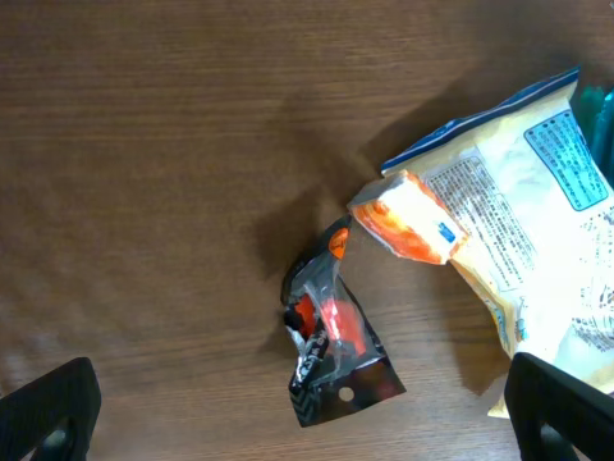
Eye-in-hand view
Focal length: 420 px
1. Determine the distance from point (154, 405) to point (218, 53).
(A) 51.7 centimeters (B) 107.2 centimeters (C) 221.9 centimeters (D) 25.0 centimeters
D
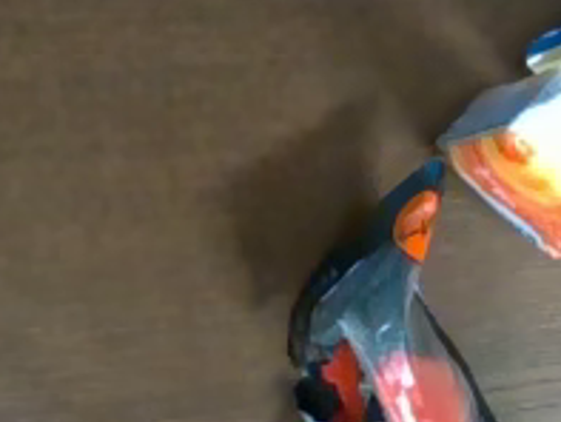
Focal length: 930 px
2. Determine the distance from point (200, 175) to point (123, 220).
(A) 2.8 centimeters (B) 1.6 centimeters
A
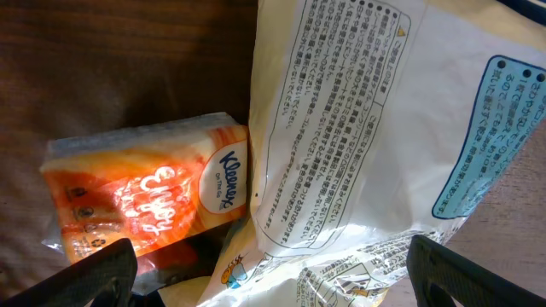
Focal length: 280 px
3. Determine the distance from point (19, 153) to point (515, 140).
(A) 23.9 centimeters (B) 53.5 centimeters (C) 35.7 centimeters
A
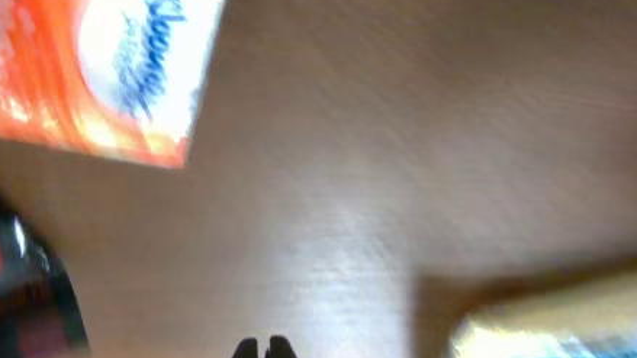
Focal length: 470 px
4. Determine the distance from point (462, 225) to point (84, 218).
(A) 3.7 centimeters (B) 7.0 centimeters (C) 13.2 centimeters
C
